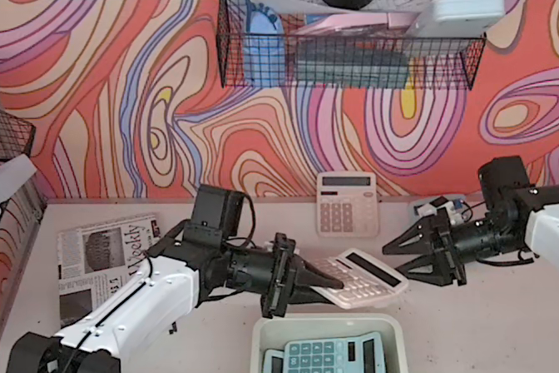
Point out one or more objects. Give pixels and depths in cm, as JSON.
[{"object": "white rounded device", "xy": [450, 10], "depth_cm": 71.9}, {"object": "pink calculator", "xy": [353, 196], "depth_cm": 120.4}]
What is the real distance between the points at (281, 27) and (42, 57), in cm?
45.8
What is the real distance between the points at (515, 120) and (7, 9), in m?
0.882
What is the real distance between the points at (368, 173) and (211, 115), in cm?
32.9
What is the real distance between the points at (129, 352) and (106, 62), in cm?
65.6
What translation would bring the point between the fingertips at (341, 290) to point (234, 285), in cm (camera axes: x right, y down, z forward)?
-13.9, -0.9, -4.2
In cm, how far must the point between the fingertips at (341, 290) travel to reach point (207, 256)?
20.7
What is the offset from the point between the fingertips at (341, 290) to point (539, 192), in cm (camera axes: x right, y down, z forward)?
23.9, -12.3, -6.2
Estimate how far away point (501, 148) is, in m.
1.176
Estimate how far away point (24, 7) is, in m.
0.953
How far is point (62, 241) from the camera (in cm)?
111.0
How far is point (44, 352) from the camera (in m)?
0.507
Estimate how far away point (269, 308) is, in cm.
77.3
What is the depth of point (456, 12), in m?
0.720
